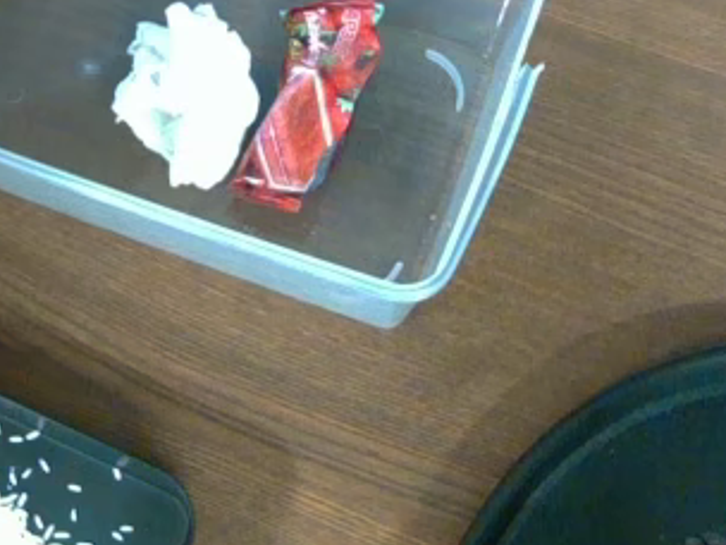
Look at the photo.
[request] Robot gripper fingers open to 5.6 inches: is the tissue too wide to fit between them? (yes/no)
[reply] no
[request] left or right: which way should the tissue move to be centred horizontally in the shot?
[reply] right
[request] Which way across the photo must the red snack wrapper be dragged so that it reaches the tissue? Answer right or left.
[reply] left
